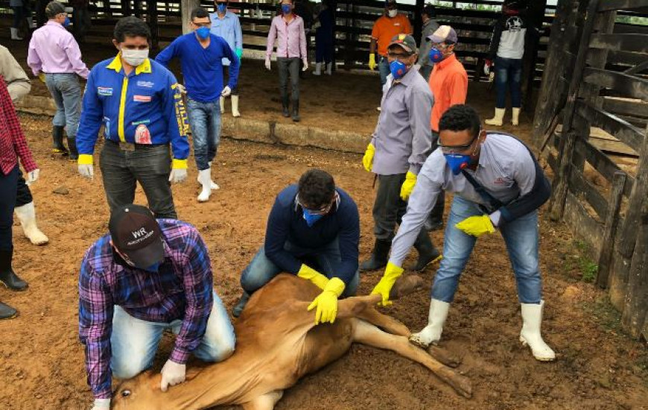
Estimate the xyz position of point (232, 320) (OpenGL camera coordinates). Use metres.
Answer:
(-0.66, -0.82, -3.98)

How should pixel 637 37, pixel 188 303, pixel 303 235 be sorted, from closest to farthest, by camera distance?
pixel 188 303, pixel 303 235, pixel 637 37

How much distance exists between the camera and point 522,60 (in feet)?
30.9

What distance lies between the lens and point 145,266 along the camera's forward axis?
103 inches

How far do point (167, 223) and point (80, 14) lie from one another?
12778 mm

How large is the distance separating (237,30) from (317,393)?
5976 mm

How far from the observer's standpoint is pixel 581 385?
3.45 metres

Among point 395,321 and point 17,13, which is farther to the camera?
point 17,13

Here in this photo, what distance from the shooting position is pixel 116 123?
13.3 feet

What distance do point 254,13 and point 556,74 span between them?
1182cm

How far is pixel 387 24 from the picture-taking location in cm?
969

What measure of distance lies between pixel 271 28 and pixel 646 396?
23.5 ft

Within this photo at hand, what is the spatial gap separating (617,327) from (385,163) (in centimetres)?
211

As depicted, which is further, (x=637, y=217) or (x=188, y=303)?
(x=637, y=217)

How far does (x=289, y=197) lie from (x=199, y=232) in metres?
2.13

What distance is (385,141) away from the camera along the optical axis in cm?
454

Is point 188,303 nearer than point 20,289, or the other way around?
point 188,303

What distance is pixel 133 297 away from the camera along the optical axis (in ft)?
9.78

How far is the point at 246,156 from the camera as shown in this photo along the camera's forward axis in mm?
8094

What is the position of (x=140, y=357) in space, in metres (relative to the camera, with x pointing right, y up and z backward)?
(-1.05, -0.87, -3.20)

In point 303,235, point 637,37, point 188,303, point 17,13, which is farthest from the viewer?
point 17,13

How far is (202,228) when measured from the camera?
5.58m

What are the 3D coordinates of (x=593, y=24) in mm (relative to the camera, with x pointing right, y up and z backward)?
(2805, 1882, -5809)
